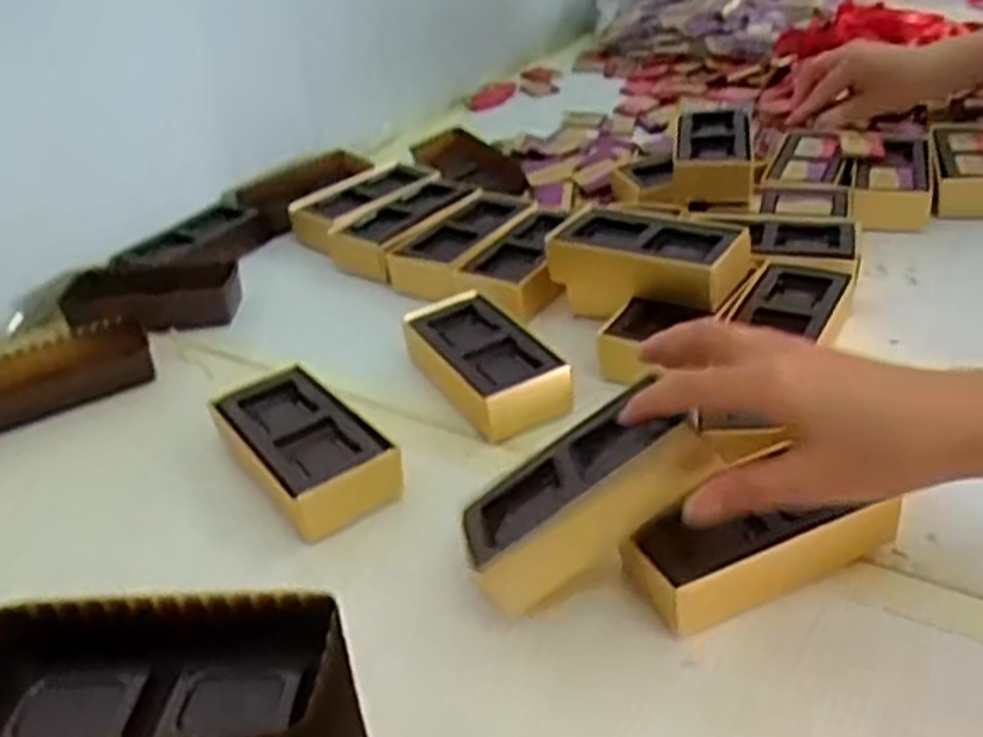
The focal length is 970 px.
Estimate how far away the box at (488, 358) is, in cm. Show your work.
Endpoints: (433, 303), (545, 422)
Real size ≈ 9.8 cm
Size in the image = √((545 - 433)² + (422 - 303)²) = 163 px
Depth = focal length · real size / size in the image = 970 · 9.8 / 163 = 58.3 cm
